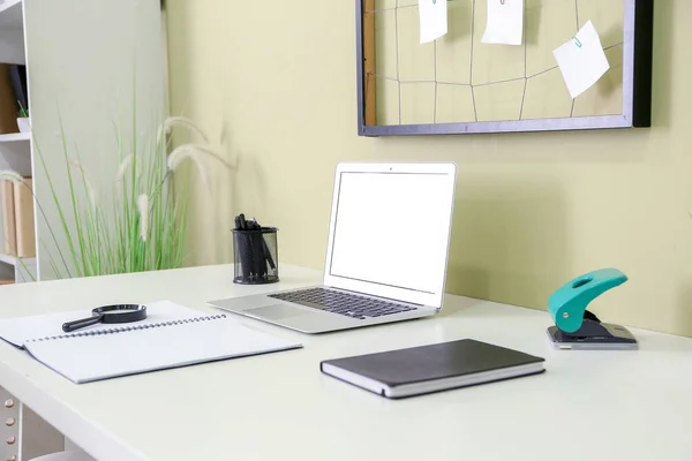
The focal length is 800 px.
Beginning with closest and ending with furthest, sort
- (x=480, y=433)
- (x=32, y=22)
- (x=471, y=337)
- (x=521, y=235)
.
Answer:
(x=480, y=433)
(x=471, y=337)
(x=521, y=235)
(x=32, y=22)

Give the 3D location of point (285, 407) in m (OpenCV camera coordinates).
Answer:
(-0.06, 0.17, 0.78)

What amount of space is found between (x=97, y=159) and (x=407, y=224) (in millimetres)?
1181

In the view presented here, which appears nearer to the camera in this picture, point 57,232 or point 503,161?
point 503,161

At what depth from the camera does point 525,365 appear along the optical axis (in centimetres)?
86

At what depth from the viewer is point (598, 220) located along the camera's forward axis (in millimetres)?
1158

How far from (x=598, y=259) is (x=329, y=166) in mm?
697

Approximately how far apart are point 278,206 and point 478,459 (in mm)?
1292

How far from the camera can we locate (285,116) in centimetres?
183

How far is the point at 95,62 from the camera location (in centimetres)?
215

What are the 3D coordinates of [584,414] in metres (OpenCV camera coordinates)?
(0.22, 0.17, 0.73)

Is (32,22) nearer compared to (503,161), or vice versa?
(503,161)

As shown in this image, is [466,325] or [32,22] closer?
[466,325]

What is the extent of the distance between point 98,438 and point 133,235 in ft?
4.46

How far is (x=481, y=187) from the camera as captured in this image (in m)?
1.33

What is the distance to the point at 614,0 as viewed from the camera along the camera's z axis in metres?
1.11

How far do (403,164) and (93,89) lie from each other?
117cm

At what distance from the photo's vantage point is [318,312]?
120 cm

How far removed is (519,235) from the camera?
4.20 feet

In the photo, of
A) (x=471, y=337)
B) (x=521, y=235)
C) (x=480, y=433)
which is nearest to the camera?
(x=480, y=433)

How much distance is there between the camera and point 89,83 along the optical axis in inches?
84.0

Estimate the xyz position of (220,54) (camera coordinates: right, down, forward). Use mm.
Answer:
(-321, -451, 2057)

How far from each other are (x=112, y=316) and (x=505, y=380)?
594 millimetres
